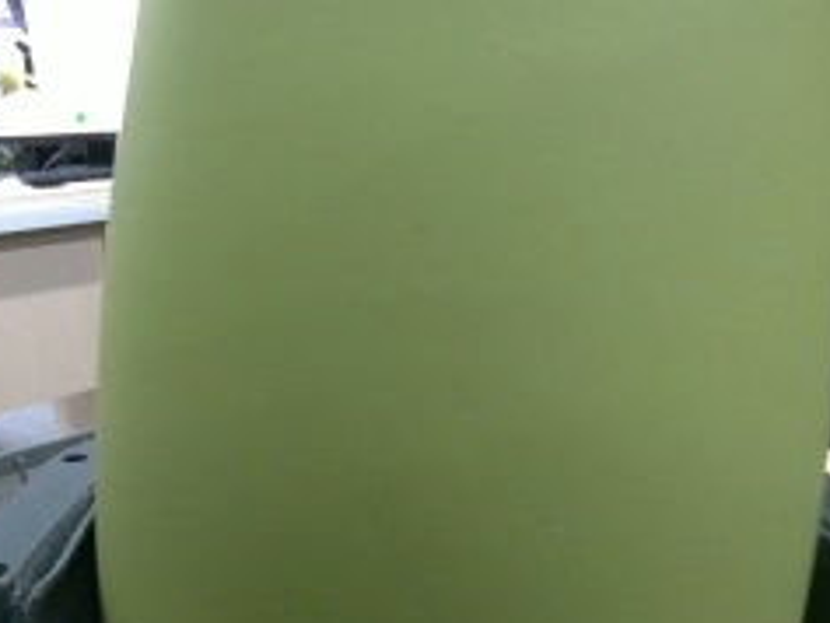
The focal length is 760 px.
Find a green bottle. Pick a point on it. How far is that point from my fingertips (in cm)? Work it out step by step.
Where the fingertips would meet: pixel (417, 470), depth: about 11.4 cm
Green bottle: pixel (481, 211), depth: about 4.9 cm
Ahead = object depth - fingertip depth = 4.9 - 11.4 = -6.5 cm
Right of the fingertips: about -0.1 cm
Down from the fingertips: about -2.1 cm
Distance = sqrt(ahead^2 + right^2 + down^2) = sqrt((-6.5)^2 + (-0.1)^2 + (-2.1)^2) = 6.8 cm
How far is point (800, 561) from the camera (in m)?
0.06
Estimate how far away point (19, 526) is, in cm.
7.8
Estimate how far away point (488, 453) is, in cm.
5.2
